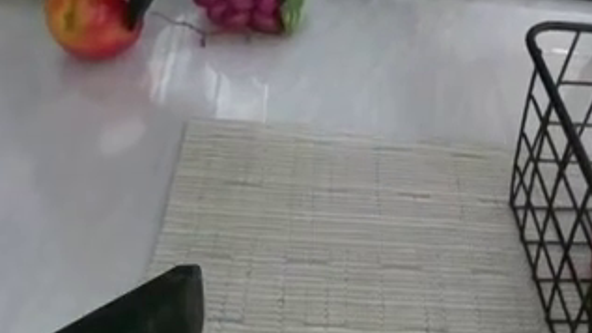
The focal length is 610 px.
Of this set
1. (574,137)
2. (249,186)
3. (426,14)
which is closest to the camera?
(574,137)

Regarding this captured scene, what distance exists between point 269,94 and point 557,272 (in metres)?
0.233

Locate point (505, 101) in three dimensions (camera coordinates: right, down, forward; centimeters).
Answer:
(16.2, -5.0, 46.3)

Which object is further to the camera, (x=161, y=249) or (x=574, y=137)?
(x=161, y=249)

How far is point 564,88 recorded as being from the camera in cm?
48.0

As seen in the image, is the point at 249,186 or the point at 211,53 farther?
the point at 211,53

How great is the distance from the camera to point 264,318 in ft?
1.048

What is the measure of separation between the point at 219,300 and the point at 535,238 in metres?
0.196

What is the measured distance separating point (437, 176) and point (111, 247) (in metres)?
0.207

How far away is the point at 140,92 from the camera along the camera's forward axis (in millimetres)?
440

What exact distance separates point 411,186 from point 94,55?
0.763 feet

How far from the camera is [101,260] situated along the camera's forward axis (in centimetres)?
33.9

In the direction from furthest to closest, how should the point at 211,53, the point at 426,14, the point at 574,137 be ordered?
the point at 426,14
the point at 211,53
the point at 574,137

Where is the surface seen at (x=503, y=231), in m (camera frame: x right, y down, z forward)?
(0.130, 0.040, 0.371)

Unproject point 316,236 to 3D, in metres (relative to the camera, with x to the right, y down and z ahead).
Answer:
(0.013, 0.041, 0.359)

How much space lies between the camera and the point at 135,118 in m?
0.421

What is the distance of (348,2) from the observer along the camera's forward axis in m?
0.545

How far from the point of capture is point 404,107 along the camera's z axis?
449mm

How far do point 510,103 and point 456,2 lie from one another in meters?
0.146

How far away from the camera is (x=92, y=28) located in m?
0.423

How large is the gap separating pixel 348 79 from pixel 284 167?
0.352ft

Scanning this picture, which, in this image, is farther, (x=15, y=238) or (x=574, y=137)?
(x=15, y=238)

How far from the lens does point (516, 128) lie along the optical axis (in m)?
0.442
